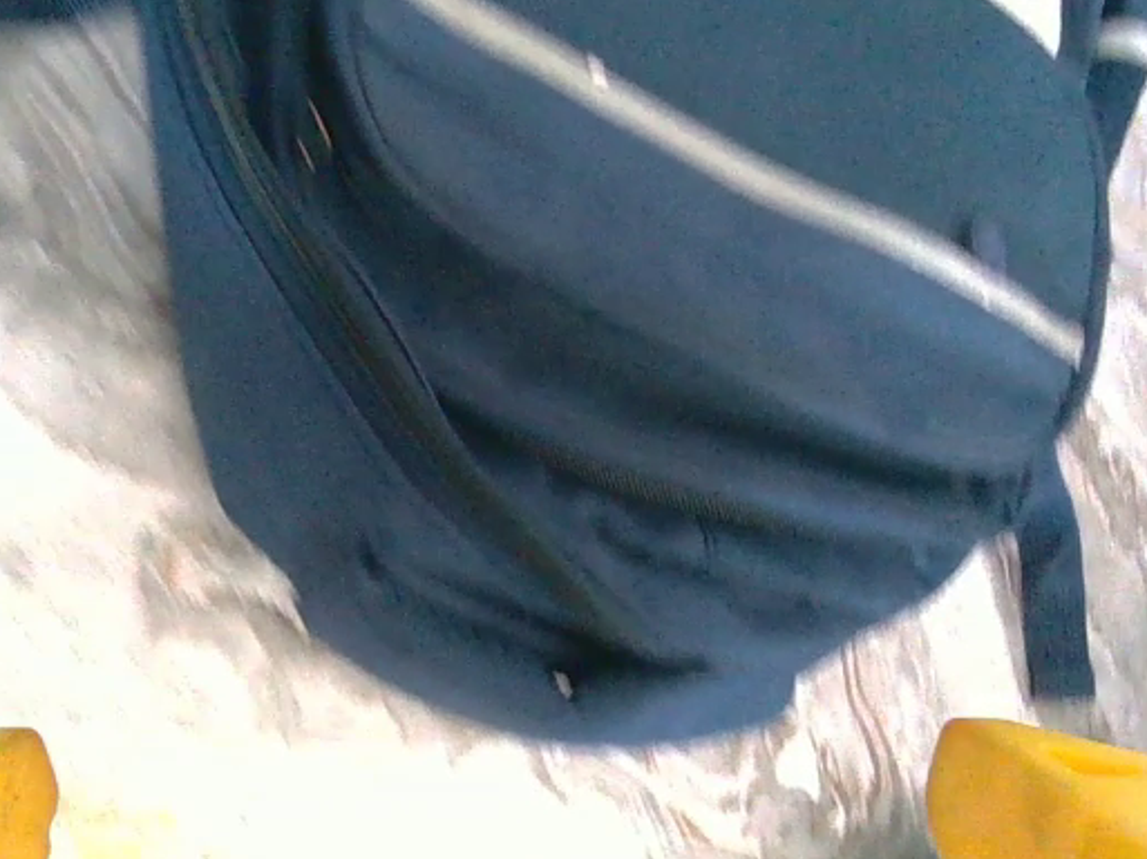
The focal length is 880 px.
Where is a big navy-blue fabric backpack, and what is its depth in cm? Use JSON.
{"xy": [638, 262], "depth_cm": 21.3}
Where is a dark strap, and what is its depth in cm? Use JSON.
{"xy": [1051, 544], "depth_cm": 37.3}
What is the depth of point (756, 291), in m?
0.231
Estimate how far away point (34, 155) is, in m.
0.197
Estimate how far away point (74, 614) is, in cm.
19.0
